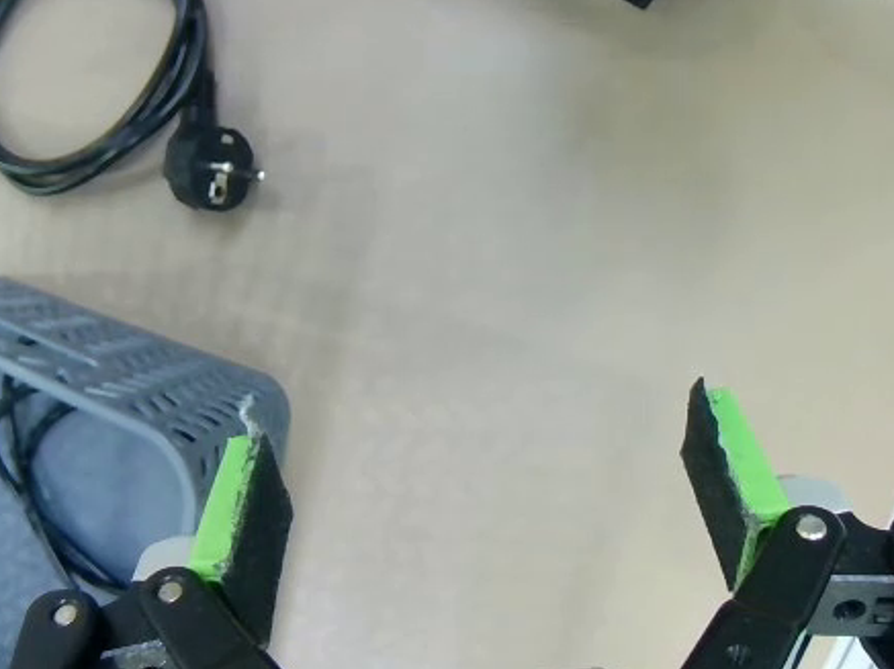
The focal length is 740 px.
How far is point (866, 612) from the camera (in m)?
0.088
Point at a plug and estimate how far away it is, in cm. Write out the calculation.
Location: (209, 168)
Edges: (198, 208), (227, 129)
Size in pixels = sqrt((227 - 198)**2 + (208 - 129)**2) = 84 px
Physical size ~ 3.7 cm
Depth = focal length * physical size / size in pixels = 740 * 3.7 / 84 = 32.6 cm
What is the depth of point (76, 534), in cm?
34.3
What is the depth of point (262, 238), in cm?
33.5
